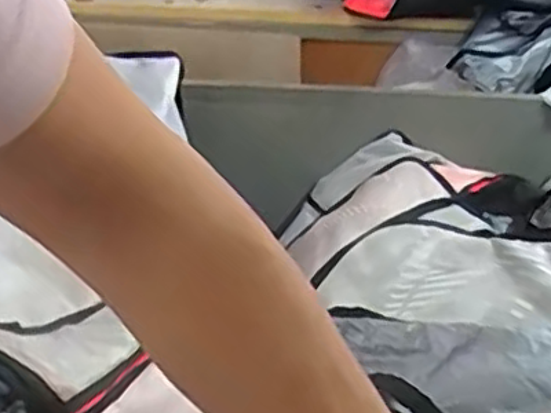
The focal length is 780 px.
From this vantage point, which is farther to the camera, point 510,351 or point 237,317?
point 510,351

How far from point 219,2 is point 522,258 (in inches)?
40.07

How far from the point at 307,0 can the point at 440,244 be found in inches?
33.22

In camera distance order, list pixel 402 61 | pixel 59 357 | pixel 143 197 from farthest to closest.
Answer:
pixel 402 61, pixel 59 357, pixel 143 197

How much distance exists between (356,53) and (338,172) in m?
0.37

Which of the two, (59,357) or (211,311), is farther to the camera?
(59,357)

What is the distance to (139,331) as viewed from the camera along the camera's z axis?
0.34 m

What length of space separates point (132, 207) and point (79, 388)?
455mm

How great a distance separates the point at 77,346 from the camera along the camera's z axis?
766 millimetres

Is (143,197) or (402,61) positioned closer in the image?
(143,197)

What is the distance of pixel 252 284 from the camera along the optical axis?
31.5cm

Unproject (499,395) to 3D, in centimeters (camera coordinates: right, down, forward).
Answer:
(14.5, 12.3, 50.0)

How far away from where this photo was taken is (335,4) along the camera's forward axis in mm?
1643

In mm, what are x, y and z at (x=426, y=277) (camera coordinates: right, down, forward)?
(198, 94, 1020)

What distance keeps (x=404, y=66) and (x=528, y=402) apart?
1076mm

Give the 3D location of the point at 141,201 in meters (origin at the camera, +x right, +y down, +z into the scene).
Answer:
(-0.048, -0.002, 0.303)

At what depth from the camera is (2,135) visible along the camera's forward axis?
0.26 meters

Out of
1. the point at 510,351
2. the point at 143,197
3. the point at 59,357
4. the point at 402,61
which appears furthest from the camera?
the point at 402,61

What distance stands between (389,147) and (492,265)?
332mm

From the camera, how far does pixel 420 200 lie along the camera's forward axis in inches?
45.50

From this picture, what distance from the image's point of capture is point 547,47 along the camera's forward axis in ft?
4.32

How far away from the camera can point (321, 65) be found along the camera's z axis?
5.139 ft

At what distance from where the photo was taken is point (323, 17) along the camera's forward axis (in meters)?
1.61
